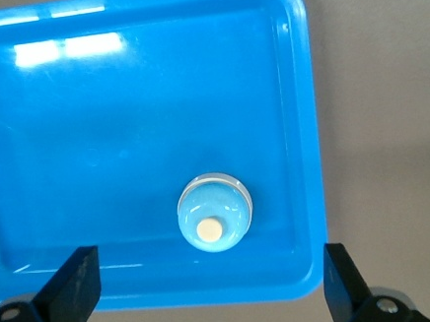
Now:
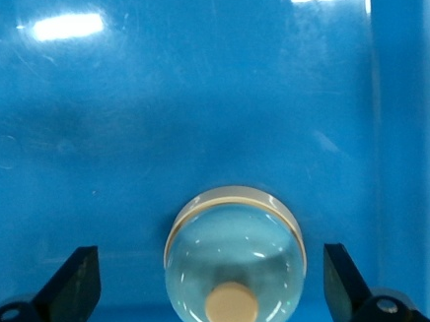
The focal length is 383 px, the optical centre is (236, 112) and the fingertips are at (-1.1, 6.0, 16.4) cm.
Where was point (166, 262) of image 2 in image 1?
[179, 213]
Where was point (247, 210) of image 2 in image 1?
[219, 184]
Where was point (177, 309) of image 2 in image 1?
[184, 235]
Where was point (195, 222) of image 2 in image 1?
[194, 191]
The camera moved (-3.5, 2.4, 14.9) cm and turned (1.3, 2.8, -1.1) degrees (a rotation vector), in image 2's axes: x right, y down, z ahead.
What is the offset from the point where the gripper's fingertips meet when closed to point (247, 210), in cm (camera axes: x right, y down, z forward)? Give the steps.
In image 1: (219, 184)
Lens distortion: small
Corrected for the turn = (219, 184) rotated by (-1.3, -2.8, 1.1) degrees = (199, 193)
Disparity in x = 199 - 247 = -48 px
Pixels from centre = 199 - 236 = -37 px
Depth = (focal length * move right - pixels from centre * move ahead) / disparity = (383 * (-3.5) - (-37) * 14.9) / (-48) = (-1340.5 - (-551.3)) / (-48) = -789.2 / (-48) = 16.4 cm
Right of the camera = (x - centre x) * depth / focal length = (247 - 236) * 16.4 / 383 = 0.5 cm
Down from the camera = (y - centre y) * depth / focal length = (210 - 112) * 16.4 / 383 = 4.2 cm
Offset = (right, down, depth) - fingertips = (0.5, 4.2, 16.4) - (-1.1, 6.0, 16.4) = (1.6, -1.8, 0.0) cm
Would closing now pinch that exact spot? maybe
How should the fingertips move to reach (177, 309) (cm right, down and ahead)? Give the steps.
In image 1: (184, 235)
Lens distortion: small
Corrected for the turn = (184, 235) rotated by (-1.3, -2.8, 1.1) degrees = (162, 244)
Disparity in y = 244 - 309 = -65 px
Pixels from centre = 244 - 112 = 132 px
Depth = (focal length * move down - pixels from centre * move ahead) / disparity = (383 * 2.4 - 132 * 14.9) / (-65) = (919.2 - 1966.8) / (-65) = -1047.6 / (-65) = 16.1 cm
Right of the camera = (x - centre x) * depth / focal length = (177 - 236) * 16.1 / 383 = -2.5 cm
Down from the camera = (y - centre y) * depth / focal length = (309 - 112) * 16.1 / 383 = 8.3 cm
Offset = (right, down, depth) - fingertips = (-2.5, 8.3, 16.1) - (-1.1, 6.0, 16.4) = (-1.4, 2.3, -0.3) cm
Would closing now pinch that exact spot? no
